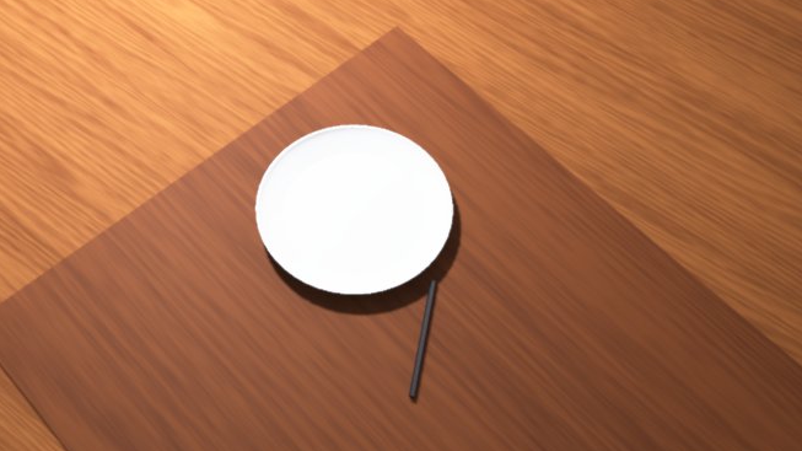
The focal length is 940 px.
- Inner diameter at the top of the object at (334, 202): 13.4 cm
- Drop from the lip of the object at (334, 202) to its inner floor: 0.9 cm
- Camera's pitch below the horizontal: 60°
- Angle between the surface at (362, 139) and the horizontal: 27°
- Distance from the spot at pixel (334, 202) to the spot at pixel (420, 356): 13.1 cm
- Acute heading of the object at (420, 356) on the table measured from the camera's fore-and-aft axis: 5°
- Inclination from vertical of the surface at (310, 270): 66°
